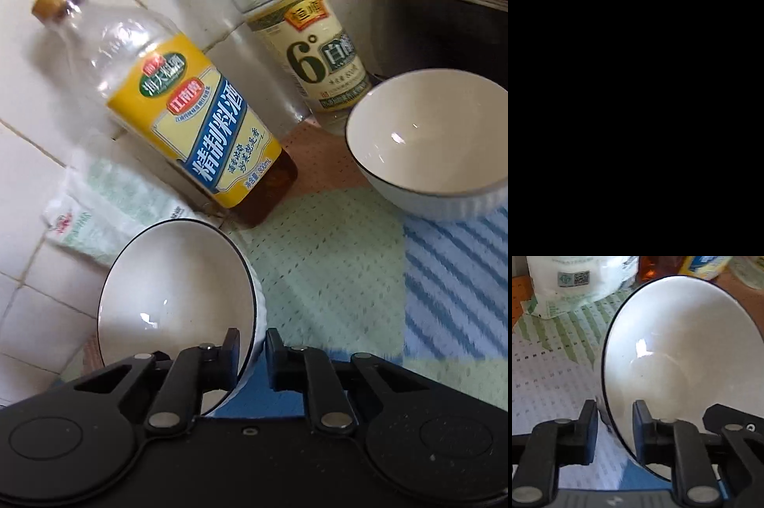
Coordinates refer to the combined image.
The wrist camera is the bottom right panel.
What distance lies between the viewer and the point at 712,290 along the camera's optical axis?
6.87 inches

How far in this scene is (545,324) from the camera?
237 millimetres

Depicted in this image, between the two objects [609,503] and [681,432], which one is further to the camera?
[681,432]

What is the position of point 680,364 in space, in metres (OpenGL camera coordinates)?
(0.029, 0.012, -0.203)

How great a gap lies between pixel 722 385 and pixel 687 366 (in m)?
0.028

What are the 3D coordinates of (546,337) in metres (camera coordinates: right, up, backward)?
(-0.073, 0.035, -0.232)

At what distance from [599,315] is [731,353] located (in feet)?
0.400

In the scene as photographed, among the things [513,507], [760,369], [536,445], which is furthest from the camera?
[760,369]

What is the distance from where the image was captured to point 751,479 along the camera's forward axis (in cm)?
7.0

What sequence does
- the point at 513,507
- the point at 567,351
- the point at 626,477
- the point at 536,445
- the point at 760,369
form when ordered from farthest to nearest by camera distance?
the point at 567,351 > the point at 626,477 > the point at 760,369 > the point at 536,445 > the point at 513,507

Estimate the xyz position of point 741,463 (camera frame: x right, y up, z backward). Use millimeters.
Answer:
(29, -23, -79)

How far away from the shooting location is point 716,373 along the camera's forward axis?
197 millimetres

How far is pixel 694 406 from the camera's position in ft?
0.653

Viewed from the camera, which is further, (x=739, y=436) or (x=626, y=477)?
(x=626, y=477)

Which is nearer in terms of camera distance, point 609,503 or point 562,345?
point 609,503

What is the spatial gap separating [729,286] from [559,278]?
21.1 cm

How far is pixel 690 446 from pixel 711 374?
4.71 inches

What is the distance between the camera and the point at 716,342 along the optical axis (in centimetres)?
19.2

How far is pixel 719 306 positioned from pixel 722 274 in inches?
7.08

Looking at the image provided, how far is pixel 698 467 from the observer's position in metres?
0.075

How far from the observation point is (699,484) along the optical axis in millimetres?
68

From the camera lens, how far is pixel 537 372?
0.219 m
